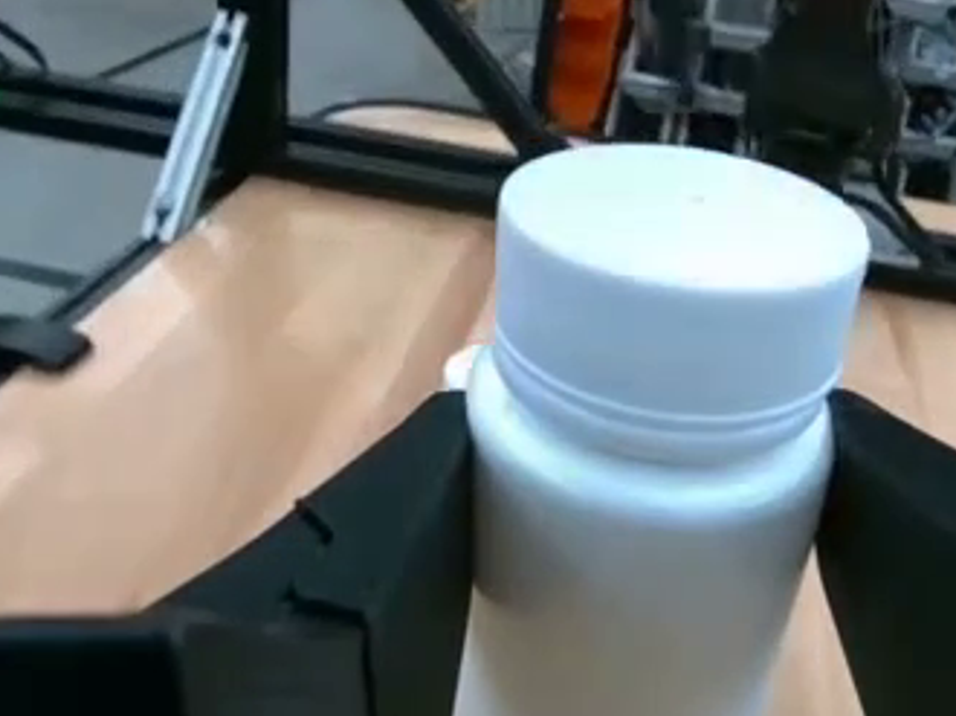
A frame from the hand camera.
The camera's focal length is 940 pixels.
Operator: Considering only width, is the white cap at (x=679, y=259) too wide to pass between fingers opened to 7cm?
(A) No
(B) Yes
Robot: A
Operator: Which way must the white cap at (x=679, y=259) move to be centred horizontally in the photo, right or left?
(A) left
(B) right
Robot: A
